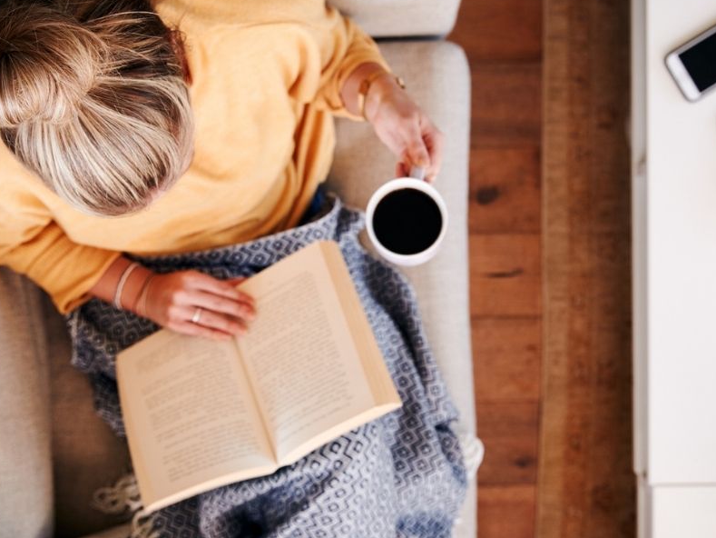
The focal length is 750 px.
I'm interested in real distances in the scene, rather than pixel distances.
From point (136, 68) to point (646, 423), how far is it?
0.76 m

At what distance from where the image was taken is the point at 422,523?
1.05 m

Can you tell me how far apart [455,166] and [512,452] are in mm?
654

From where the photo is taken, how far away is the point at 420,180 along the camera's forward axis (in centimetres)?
83

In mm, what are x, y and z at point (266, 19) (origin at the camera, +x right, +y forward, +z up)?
(-103, 865, 282)

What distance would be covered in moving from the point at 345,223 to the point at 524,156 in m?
0.58

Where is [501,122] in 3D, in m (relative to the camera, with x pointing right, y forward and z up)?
(0.29, 1.51, 0.30)

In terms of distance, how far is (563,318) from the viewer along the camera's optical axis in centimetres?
148

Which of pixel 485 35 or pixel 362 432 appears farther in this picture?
pixel 485 35

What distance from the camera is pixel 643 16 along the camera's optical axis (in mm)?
1031

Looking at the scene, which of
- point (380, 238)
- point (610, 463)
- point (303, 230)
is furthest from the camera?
point (610, 463)

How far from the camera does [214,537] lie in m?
0.97

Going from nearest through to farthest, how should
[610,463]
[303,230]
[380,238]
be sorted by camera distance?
[380,238]
[303,230]
[610,463]

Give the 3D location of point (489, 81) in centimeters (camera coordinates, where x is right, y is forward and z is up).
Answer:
(27, 152, 38)

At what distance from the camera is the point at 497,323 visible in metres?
1.50

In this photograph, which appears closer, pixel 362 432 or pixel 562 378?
pixel 362 432

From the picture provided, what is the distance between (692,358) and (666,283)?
0.10 metres

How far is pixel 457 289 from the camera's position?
1118 mm

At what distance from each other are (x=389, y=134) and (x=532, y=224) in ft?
2.10

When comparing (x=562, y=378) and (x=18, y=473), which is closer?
(x=18, y=473)

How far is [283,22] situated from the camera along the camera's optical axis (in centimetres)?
88

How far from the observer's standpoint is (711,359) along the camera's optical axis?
0.96m

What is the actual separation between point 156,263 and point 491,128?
76cm
